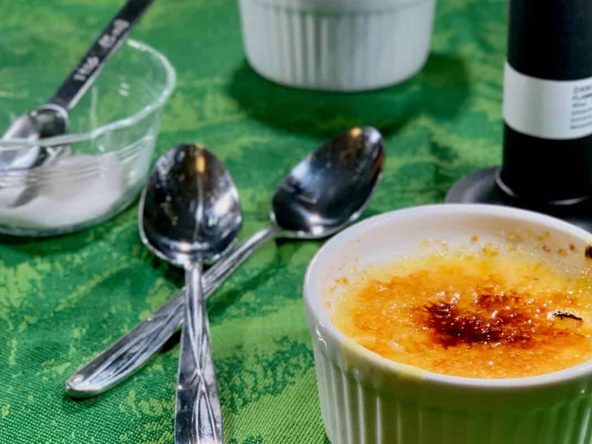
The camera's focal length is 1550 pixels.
distance from camera to the teaspoon located at (290, 215) - 537 mm
shallower of the white fluted ramekin located at (337, 16) and the spoon handle located at (155, 327) - the spoon handle
